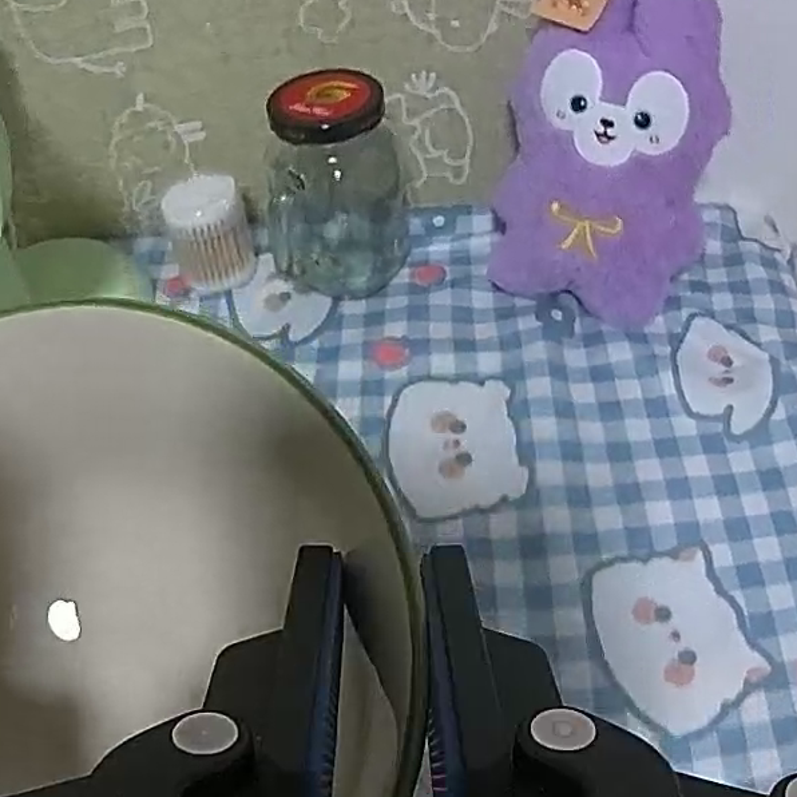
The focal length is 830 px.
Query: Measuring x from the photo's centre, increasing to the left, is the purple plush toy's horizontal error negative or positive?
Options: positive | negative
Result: negative
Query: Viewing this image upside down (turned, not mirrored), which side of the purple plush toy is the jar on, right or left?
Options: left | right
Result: right
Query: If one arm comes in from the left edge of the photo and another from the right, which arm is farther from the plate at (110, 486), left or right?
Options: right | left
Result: right
